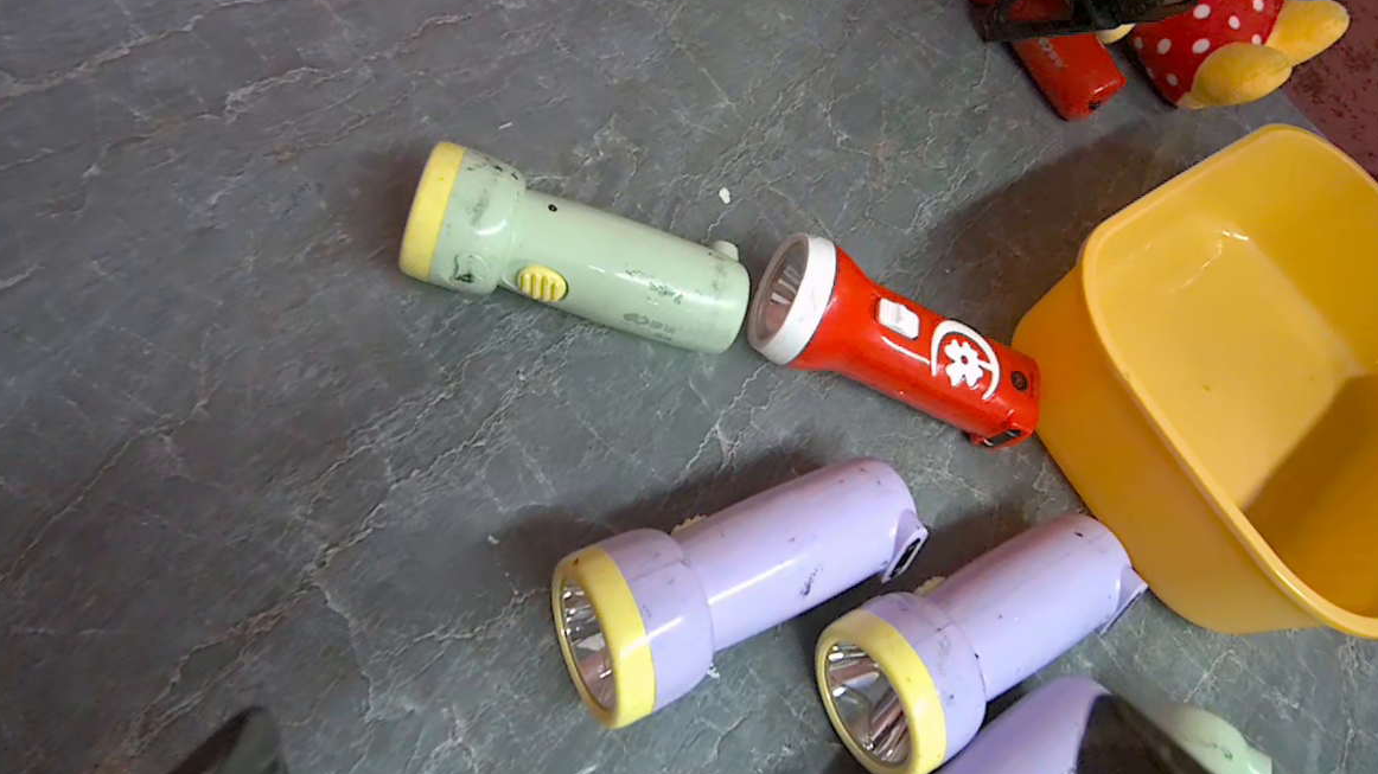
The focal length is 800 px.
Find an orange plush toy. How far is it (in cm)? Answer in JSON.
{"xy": [1216, 55], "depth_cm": 46.1}
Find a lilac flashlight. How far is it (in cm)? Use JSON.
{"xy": [655, 599], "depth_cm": 21.6}
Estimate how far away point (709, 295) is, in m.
0.28
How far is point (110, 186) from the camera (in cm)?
27.0
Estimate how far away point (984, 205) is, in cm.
40.6
